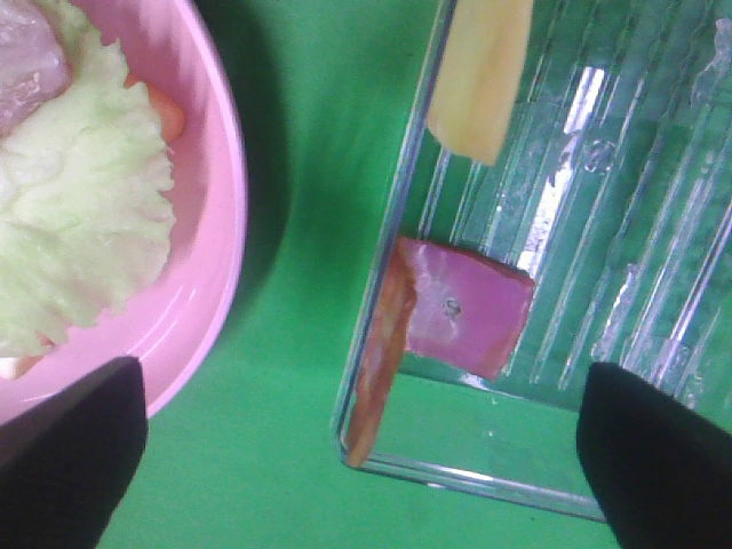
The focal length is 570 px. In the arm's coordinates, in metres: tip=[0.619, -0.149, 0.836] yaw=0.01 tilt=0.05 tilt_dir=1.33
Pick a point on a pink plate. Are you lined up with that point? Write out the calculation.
Pink plate: at (168, 326)
Spot straight below the gripper: (365, 372)
Gap right in the image ≈ -0.064 m
Gap up in the image ≈ -0.018 m, after correcting for the viewing angle (in raw pixels, the point is above the landing spot)
Image right, in the arm's axes = (cos(yaw), sin(yaw)) = (cos(0.01), sin(0.01)) = (1.000, 0.010)
Image up, in the arm's axes = (-sin(yaw), cos(yaw)) = (-0.010, 1.000)
Move = gap right × image right + gap up × image up = -0.064 × (1.000, 0.010) + (-0.018) × (-0.010, 1.000) = (-0.064, -0.019) m
New position = tip + move = (0.619, -0.149) + (-0.064, -0.019) = (0.555, -0.168) m
Length of the move = √((-0.064)² + (-0.019)²) = 0.067 m
Lined up (within 0.02 m)? 0.067 ≥ 0.02, so no
